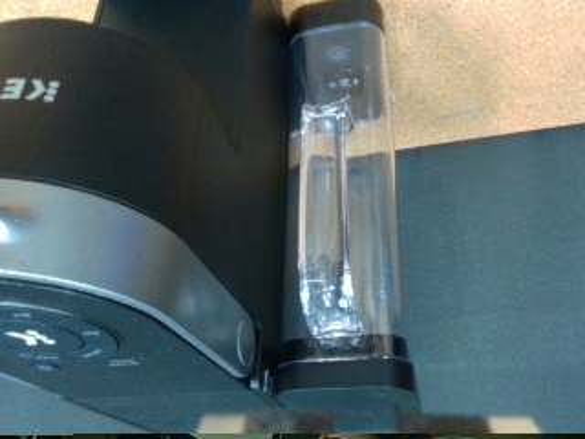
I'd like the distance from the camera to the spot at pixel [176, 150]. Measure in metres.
0.228 metres.

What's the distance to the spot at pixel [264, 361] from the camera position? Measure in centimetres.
It's roughly 30.3 centimetres from the lens.

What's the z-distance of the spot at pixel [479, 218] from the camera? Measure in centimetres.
Approximately 55.9 centimetres.

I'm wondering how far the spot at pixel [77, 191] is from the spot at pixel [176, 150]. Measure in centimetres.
My estimate is 4.9 centimetres.

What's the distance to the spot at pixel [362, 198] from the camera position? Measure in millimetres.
341 millimetres.

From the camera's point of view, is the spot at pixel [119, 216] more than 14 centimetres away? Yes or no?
yes

